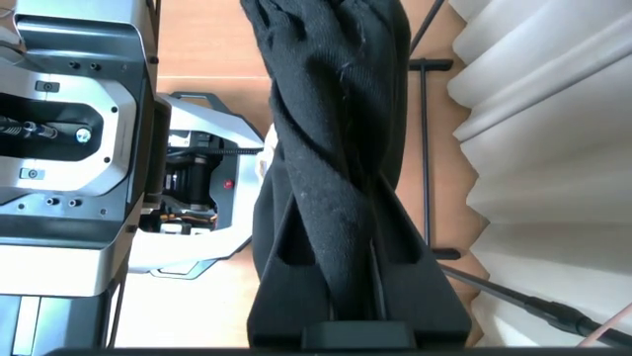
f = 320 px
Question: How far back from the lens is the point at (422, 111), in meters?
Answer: 1.30 metres

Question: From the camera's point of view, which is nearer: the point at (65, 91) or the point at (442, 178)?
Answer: the point at (65, 91)

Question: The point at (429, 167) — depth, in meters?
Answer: 1.27 metres

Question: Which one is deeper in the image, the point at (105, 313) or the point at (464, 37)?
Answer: the point at (464, 37)

